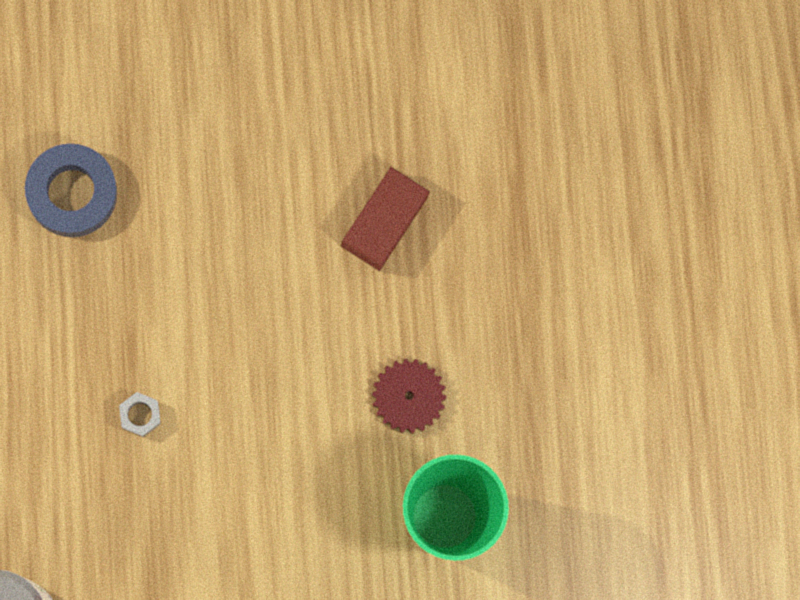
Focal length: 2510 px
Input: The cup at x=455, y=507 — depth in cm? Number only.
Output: 169
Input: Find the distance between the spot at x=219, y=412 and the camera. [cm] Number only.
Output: 169
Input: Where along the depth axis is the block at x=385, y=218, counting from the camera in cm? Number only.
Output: 169
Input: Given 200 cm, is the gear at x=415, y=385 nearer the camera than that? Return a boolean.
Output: true
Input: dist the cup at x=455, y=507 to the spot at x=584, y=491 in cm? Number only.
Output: 9
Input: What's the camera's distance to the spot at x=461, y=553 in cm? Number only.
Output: 161
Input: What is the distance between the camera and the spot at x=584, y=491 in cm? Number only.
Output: 170
